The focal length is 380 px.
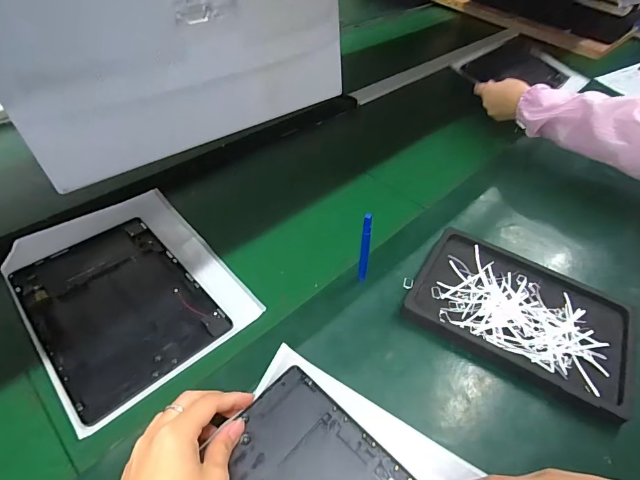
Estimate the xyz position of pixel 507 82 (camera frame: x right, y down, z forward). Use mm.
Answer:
(328, -274, 637)

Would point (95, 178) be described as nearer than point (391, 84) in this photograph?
Yes

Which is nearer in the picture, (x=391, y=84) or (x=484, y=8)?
(x=391, y=84)

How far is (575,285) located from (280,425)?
387mm

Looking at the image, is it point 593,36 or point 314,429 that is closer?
point 314,429

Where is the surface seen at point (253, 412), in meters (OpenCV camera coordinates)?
(-0.061, 0.162, 0.367)

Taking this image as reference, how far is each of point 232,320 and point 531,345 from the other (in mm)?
332

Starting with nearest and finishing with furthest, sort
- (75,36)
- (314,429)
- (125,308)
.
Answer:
(314,429) < (75,36) < (125,308)

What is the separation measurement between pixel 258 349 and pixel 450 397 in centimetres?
20.5

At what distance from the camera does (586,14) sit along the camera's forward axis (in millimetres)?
1007

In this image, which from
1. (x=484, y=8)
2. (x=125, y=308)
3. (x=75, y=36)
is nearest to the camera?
(x=75, y=36)

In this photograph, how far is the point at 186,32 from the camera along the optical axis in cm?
44.0

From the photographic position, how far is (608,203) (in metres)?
0.681

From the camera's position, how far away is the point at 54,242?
52.0 centimetres

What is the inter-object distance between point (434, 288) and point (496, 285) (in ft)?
0.246

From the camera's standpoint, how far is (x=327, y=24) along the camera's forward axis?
0.558 meters

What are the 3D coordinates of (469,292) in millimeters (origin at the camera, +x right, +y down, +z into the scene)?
(181, 64, 445)

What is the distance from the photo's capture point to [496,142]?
0.638 meters

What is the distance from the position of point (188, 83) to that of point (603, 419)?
571mm

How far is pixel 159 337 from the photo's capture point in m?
0.433

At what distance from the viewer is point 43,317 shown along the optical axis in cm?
45.6

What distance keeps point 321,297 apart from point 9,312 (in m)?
0.344

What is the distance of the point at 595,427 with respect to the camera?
343 millimetres
